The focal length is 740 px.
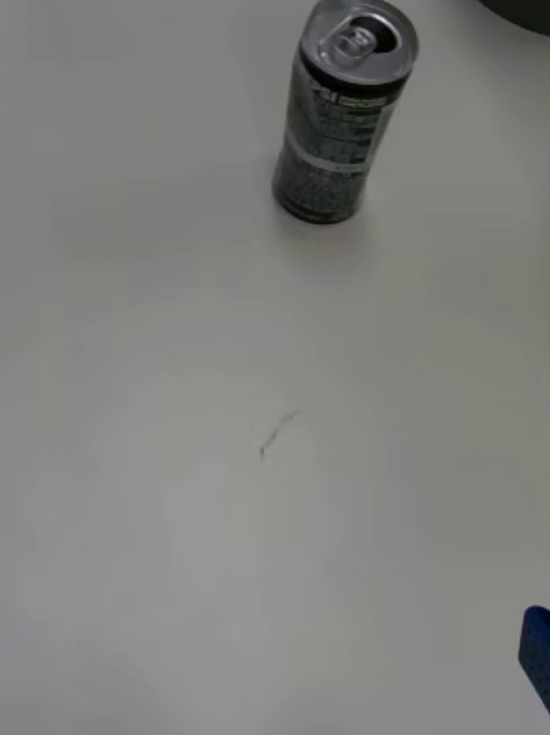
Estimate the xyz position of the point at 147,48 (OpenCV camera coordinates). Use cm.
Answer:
(-7.4, -18.4, 43.9)

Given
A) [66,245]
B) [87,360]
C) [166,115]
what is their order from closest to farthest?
[87,360], [66,245], [166,115]

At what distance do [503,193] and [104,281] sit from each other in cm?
23.4

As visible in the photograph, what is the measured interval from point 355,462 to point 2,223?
210 millimetres

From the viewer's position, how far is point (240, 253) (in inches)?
15.36

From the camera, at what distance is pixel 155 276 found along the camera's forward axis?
37.3 cm

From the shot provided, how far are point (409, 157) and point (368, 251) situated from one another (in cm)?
7.3

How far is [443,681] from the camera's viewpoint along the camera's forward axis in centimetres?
31.4

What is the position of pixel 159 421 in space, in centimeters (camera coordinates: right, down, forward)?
(-5.4, 2.5, 34.0)

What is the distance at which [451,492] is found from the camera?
0.353 m

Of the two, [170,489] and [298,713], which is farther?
[170,489]

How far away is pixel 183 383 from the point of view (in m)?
0.351

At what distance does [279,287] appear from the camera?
0.386m

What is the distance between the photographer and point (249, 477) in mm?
337

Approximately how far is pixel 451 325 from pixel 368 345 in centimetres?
4.8

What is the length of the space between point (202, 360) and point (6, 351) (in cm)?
9.1

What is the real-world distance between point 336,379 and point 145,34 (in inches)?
9.36

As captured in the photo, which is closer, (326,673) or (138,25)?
(326,673)

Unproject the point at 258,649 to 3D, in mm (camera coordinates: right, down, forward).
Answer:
(-7, 119, 305)

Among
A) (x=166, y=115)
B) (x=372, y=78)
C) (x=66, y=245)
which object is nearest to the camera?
(x=372, y=78)

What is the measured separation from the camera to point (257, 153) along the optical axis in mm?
421

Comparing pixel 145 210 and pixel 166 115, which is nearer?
pixel 145 210

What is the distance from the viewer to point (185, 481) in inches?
13.00
